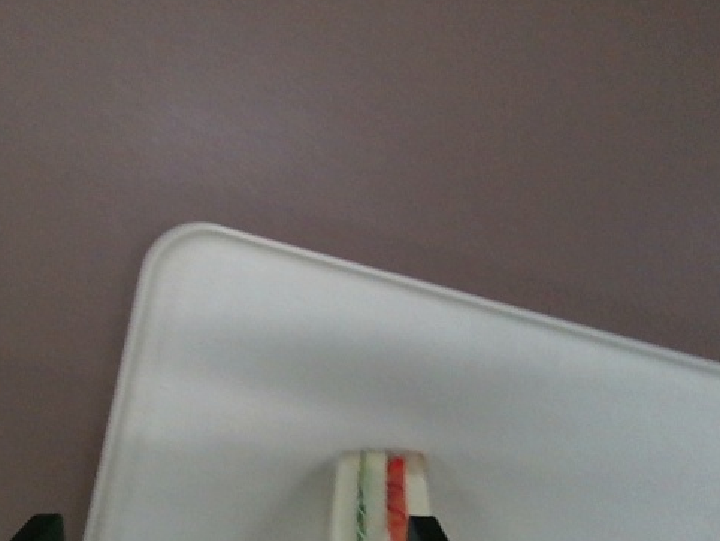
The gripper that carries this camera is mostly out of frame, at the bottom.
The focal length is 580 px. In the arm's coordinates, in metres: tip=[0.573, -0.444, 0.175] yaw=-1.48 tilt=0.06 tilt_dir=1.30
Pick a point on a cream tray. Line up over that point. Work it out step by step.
Cream tray: at (248, 374)
Where the gripper would land: (278, 387)
Offset right in the picture ≈ -0.017 m
Offset up in the picture ≈ 0.008 m
Picture right, in the arm's axes = (cos(yaw), sin(yaw)) = (cos(-1.48), sin(-1.48)) = (0.091, -0.996)
Picture up, in the arm's axes = (-sin(yaw), cos(yaw)) = (0.996, 0.091)
Move = offset right × picture right + offset up × picture up = -0.017 × (0.091, -0.996) + 0.008 × (0.996, 0.091) = (0.006, 0.018) m
New position = tip + move = (0.573, -0.444) + (0.006, 0.018) = (0.579, -0.426) m
Length of the move = √(0.006² + 0.018²) = 0.019 m
Lined up before the move (within 0.02 m)? 0.019 < 0.02, so yes
